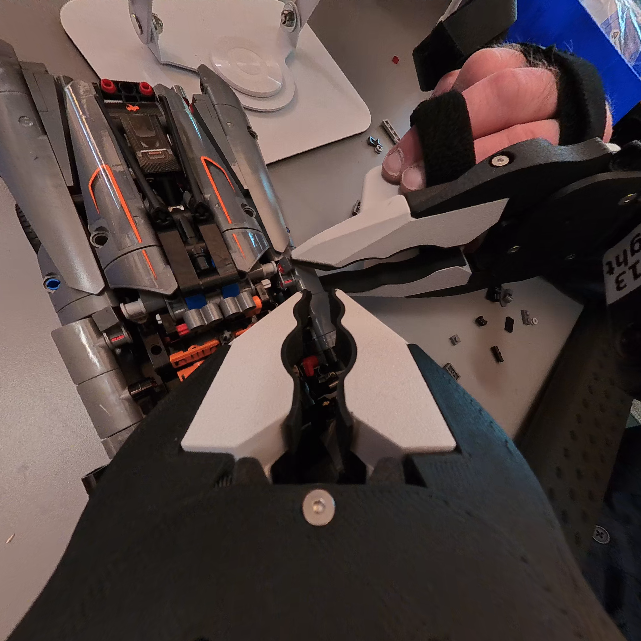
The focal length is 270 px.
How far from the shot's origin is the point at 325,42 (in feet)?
0.98

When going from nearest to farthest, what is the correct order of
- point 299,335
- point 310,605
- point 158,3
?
point 310,605 < point 299,335 < point 158,3

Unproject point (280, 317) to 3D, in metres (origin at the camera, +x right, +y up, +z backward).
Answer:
(-0.016, 0.001, -0.108)

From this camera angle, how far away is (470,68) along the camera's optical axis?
0.406 ft

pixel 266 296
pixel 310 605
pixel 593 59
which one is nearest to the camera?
pixel 310 605

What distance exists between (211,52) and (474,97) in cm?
22.9

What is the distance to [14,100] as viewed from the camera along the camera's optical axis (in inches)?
4.26

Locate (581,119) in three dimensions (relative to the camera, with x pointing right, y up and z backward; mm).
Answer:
(107, 83, -110)

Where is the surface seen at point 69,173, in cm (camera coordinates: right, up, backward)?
(-10.4, 6.1, -11.2)

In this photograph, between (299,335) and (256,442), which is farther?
(299,335)

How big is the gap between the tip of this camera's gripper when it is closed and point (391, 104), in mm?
301

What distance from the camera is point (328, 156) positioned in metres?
0.26

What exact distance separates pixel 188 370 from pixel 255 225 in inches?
3.22

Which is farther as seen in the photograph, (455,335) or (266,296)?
(455,335)

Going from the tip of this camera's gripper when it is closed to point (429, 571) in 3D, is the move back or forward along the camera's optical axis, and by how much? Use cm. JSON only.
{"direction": "back", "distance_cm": 11.0}

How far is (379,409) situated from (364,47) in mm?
437

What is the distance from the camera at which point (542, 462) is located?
229mm

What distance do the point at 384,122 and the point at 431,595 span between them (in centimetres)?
36.4

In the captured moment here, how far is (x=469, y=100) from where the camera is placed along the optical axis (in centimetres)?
11.5

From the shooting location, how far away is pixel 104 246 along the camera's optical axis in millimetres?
109

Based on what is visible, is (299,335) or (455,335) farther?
(455,335)

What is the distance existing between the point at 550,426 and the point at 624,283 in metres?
0.18

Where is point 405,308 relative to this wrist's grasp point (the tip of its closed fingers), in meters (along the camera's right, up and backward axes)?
(0.077, -0.005, -0.092)

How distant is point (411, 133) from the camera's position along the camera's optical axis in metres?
0.12

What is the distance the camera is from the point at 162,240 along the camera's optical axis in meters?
0.11

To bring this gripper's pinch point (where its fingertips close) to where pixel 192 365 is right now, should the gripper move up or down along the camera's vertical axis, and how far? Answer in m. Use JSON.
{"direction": "down", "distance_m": 0.039}

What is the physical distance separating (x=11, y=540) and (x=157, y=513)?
14.4 cm
